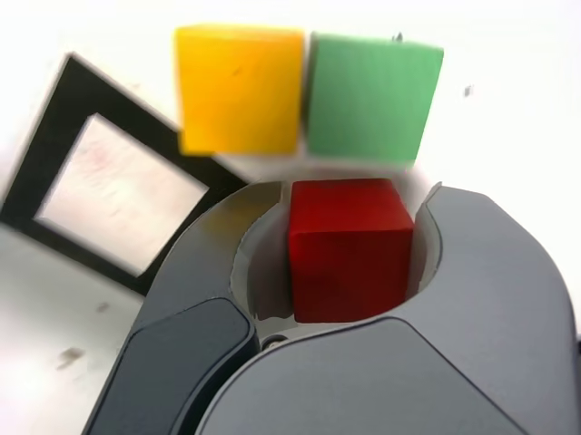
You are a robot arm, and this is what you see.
> How far does the camera sit from the green cube at x=372, y=95 in centimeters?
about 12.1 cm
> Could you tell me how far apart the green cube at x=372, y=95 and the small yellow cube at x=241, y=88 really are in centimeters?
about 4.5 cm
> Is the point at x=161, y=216 nearer to the camera than the small yellow cube at x=241, y=88, or the other way round?
the small yellow cube at x=241, y=88
> Say the depth of the point at x=499, y=146. Use centimeters.
about 16.7 cm
> Find the difference in distance from the camera, the point at x=17, y=320 versus the point at x=54, y=14. Use centimeters.
about 8.6 cm
> Which sits further from the lens, the point at x=95, y=351 or the point at x=204, y=139?
the point at x=95, y=351
> distance camera the point at x=93, y=397
Use centimeters.
about 26.7 cm
> What's the length of the vector from the point at x=204, y=139 to the point at x=54, y=14 in centimeters?
about 8.4 cm
